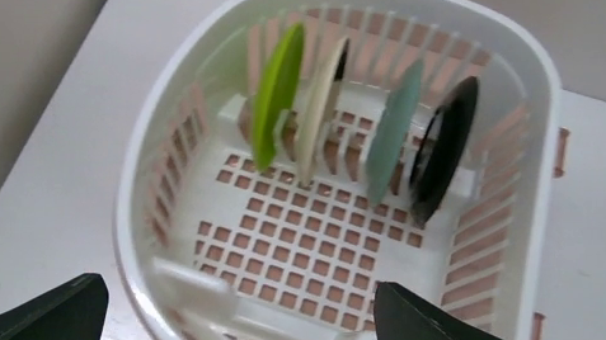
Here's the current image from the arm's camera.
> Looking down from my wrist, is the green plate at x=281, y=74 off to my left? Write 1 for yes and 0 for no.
0
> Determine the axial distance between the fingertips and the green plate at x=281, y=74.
31.4 cm
